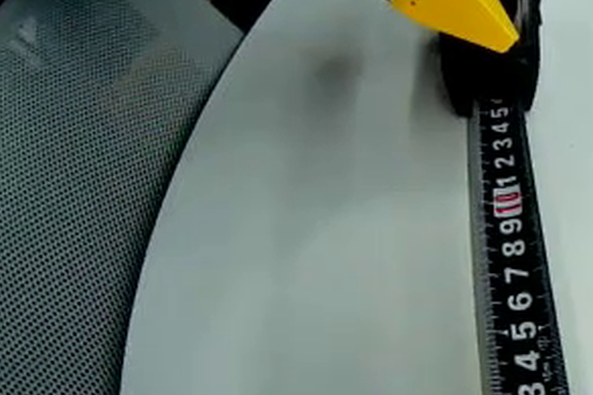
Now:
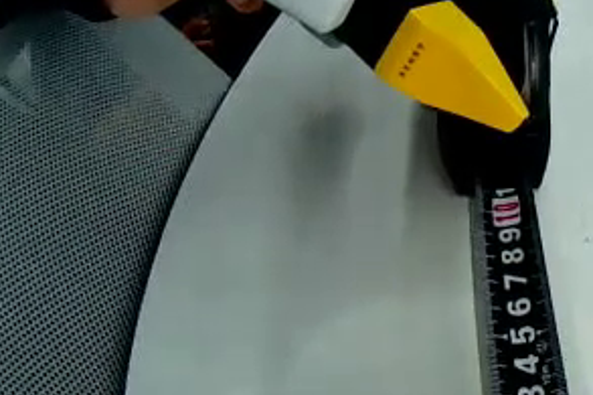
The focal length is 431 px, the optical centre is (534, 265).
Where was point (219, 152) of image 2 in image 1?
[232, 95]
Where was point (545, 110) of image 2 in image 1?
[535, 42]
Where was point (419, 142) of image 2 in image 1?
[423, 80]
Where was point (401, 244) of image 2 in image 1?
[402, 164]
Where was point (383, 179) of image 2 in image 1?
[388, 111]
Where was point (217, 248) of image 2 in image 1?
[228, 175]
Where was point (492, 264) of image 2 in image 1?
[484, 175]
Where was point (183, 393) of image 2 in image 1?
[186, 307]
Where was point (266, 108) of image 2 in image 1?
[278, 55]
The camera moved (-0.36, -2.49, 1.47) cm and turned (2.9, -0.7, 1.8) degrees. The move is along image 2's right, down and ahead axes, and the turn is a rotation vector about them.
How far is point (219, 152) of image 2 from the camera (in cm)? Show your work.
Match in image 1: (232, 95)
Lens distortion: too large to triangulate
Depth ≈ 21.4 cm
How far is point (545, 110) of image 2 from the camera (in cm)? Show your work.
Match in image 1: (535, 42)
Lens distortion: too large to triangulate
Depth ≈ 15.5 cm
